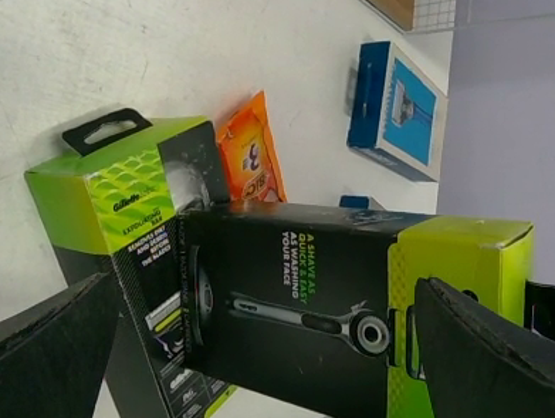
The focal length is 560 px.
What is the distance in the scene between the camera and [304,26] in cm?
50.6

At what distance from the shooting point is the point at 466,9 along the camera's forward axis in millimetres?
873

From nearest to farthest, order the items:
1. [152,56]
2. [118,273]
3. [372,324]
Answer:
[372,324], [118,273], [152,56]

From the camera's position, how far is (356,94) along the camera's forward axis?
587mm

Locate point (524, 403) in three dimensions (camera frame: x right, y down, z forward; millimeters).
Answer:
(36, 29, 81)

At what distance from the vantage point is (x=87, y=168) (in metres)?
0.280

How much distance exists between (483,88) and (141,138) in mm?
680

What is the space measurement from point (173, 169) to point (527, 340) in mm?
246

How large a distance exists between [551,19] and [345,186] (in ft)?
1.487

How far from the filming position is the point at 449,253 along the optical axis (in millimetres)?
220

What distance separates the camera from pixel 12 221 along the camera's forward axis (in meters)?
0.298

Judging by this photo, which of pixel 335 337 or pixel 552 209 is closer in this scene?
pixel 335 337

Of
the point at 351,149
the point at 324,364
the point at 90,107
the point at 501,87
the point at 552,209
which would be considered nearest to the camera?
the point at 324,364

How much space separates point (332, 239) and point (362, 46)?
0.390m

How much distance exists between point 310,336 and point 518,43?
72.0cm

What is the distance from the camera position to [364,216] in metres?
0.270

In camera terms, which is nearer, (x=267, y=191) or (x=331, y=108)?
(x=267, y=191)

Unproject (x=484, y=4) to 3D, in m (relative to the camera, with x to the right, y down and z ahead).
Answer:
(0.320, -0.314, 0.858)

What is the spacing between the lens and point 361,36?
594 millimetres

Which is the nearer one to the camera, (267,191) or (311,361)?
(311,361)

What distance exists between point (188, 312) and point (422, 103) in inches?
17.31

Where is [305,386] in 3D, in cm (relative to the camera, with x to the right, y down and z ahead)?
(1.4, 8.9, 27.9)

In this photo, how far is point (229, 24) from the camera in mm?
427
